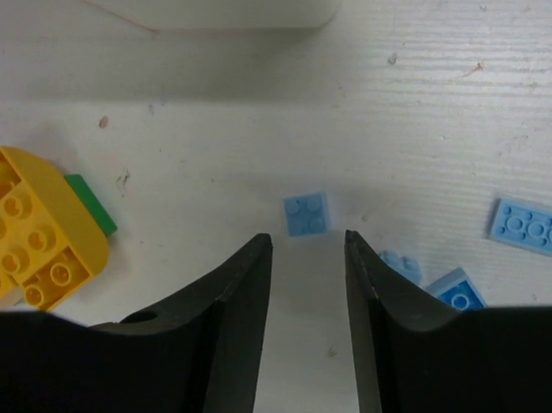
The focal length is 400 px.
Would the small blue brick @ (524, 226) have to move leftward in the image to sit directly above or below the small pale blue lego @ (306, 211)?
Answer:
yes
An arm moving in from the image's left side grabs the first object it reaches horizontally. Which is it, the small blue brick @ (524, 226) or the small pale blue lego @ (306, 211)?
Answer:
the small pale blue lego
